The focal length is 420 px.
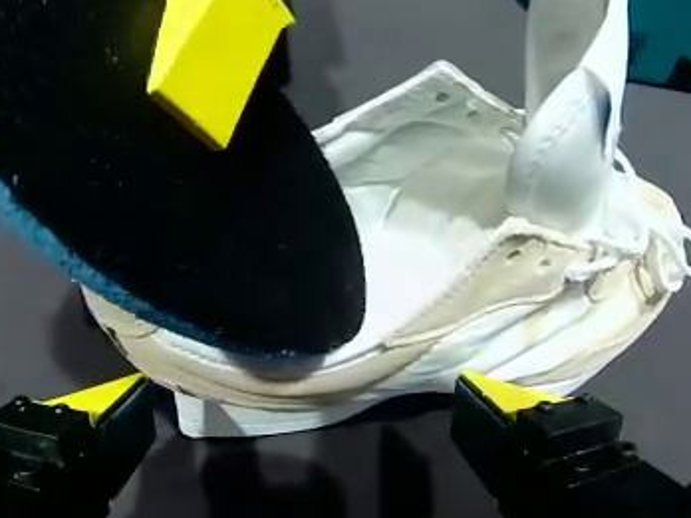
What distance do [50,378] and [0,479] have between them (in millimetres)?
162

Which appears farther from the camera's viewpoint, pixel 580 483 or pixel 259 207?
pixel 259 207

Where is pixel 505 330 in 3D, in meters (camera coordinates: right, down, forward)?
(0.050, 0.023, 0.125)

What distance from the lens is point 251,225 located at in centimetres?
8.0

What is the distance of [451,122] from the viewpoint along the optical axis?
135 millimetres

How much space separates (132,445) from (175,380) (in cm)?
2.4

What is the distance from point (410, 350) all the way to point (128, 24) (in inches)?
3.92

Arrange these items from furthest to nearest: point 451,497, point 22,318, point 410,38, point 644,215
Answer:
point 410,38
point 22,318
point 451,497
point 644,215

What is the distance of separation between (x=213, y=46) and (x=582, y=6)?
0.302ft

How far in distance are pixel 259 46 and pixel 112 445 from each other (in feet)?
0.310

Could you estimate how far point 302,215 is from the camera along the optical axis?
3.99 inches

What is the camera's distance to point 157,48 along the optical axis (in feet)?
0.208

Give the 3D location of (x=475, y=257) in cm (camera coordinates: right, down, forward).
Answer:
(3.1, 0.0, 9.7)

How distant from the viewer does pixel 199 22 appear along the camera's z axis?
0.064 metres

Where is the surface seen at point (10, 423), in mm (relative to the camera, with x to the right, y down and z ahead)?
(-64, 34, 58)

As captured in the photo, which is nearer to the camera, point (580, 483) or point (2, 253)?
point (580, 483)

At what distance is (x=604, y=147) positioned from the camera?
0.283 feet

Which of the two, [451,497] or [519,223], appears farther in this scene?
[451,497]

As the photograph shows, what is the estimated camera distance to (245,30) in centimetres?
7.2

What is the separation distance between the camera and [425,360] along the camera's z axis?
11.5 centimetres

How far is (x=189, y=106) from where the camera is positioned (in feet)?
0.214

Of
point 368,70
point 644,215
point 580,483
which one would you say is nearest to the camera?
point 580,483

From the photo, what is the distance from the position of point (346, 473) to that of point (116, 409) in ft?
0.379
